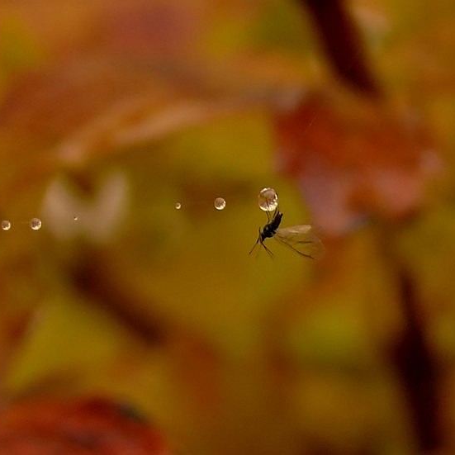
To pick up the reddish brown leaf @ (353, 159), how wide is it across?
~1.5 centimeters
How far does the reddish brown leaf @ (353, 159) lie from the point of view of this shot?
~11.2 centimeters
